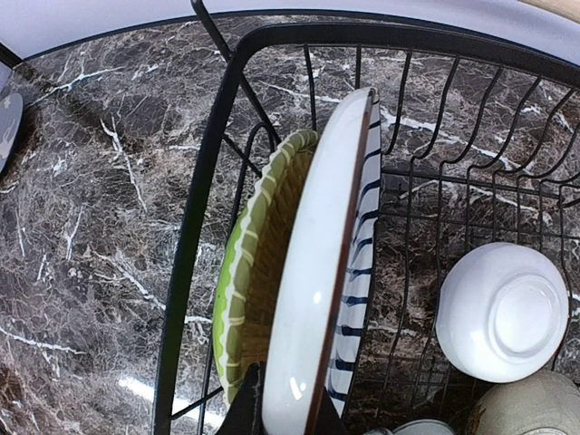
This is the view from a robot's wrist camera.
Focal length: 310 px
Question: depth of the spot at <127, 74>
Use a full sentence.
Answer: Looking through the camera, the spot at <127, 74> is about 0.370 m away.

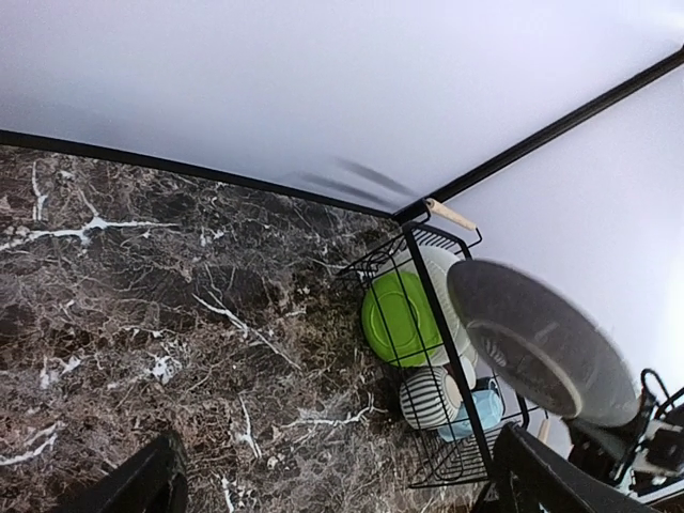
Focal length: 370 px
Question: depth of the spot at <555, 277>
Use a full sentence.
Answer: Looking through the camera, the spot at <555, 277> is about 0.771 m away.

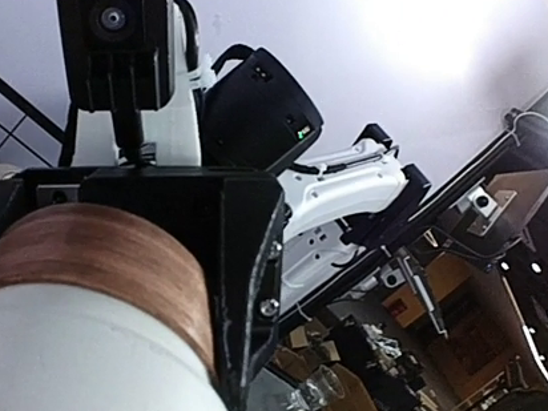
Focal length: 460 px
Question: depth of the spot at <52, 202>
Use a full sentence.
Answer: Looking through the camera, the spot at <52, 202> is about 0.156 m away.

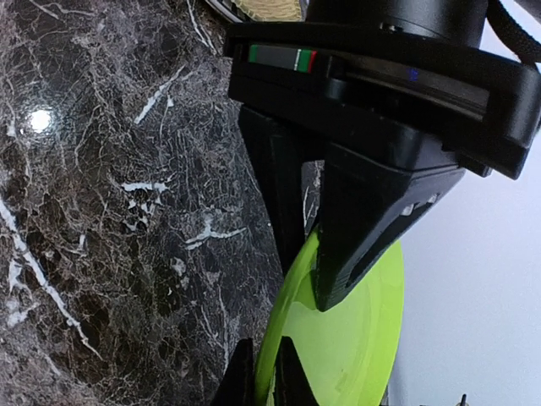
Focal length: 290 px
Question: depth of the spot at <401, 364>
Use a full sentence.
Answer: Looking through the camera, the spot at <401, 364> is about 0.527 m away.

